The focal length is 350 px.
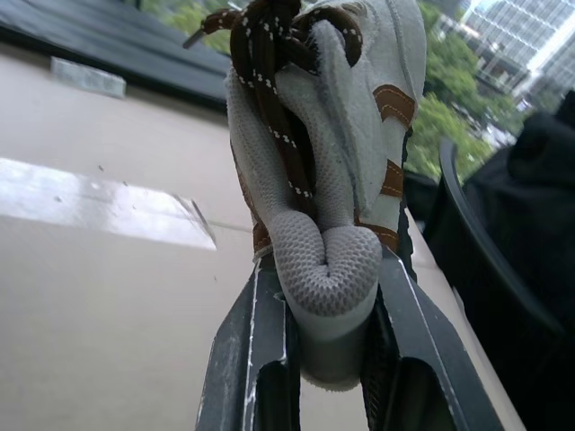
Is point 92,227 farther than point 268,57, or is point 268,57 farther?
point 92,227

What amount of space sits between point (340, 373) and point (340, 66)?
0.063m

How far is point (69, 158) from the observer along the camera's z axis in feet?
1.010

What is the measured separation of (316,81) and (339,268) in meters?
0.040

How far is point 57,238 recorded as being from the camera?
0.810ft

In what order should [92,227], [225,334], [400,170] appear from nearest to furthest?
[225,334] < [400,170] < [92,227]

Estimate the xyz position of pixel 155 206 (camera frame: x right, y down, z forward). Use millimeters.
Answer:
(-117, -9, 308)

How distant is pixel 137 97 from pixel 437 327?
0.452 m

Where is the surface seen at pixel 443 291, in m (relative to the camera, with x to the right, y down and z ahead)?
(0.194, 0.093, 0.438)

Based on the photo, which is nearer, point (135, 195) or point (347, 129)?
point (347, 129)

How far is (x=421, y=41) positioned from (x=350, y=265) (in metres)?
0.091

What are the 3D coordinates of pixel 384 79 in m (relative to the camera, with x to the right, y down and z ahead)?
(0.027, -0.039, 0.098)

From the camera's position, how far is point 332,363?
67mm

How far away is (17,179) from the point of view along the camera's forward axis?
269 mm

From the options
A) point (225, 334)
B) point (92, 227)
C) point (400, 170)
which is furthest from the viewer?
point (92, 227)

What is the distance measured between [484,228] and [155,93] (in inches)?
18.82

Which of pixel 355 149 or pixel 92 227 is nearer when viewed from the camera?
pixel 355 149

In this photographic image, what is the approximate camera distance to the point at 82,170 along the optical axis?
30.4 cm

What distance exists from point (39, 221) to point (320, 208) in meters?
0.257

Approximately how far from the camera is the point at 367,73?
8.9 cm

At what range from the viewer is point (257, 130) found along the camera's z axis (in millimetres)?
73

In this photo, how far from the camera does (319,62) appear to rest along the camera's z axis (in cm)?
7.4

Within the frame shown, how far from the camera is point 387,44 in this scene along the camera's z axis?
0.102 m
